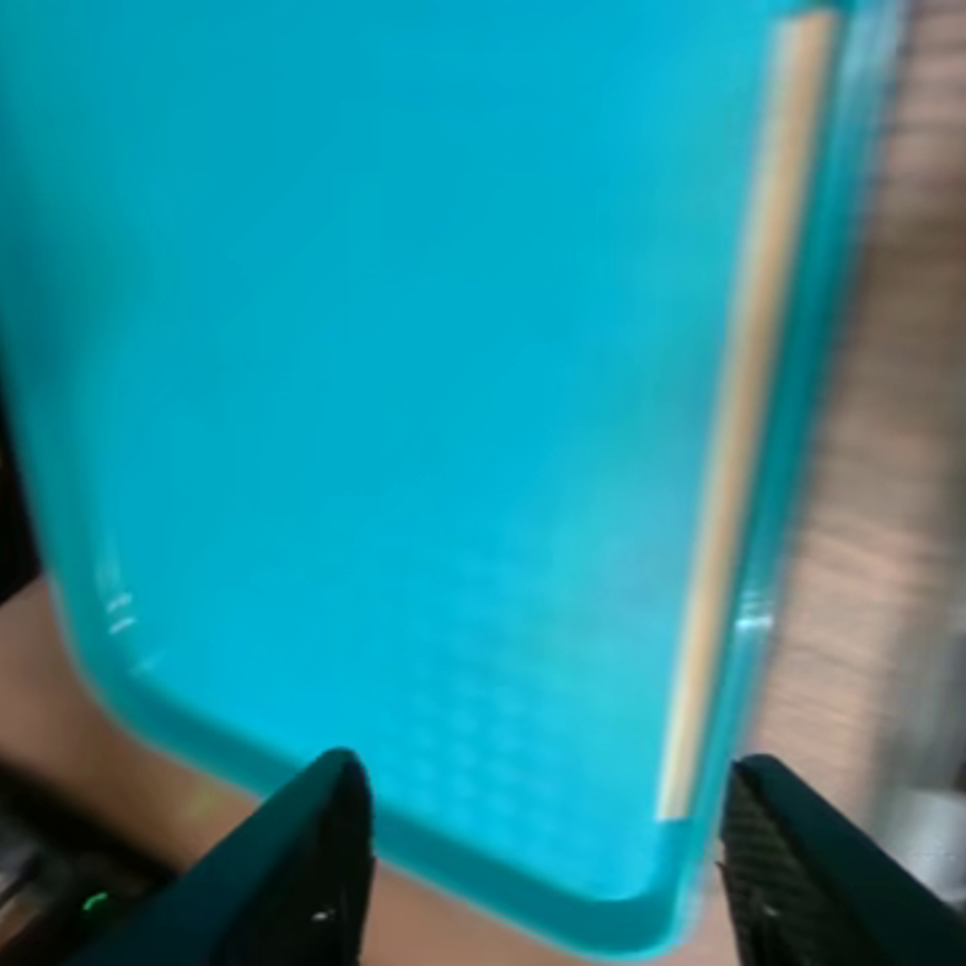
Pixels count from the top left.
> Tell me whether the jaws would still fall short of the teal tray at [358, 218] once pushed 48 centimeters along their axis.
no
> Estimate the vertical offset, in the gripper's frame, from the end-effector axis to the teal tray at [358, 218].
3.4 centimeters up
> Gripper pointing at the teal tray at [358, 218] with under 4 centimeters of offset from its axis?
no
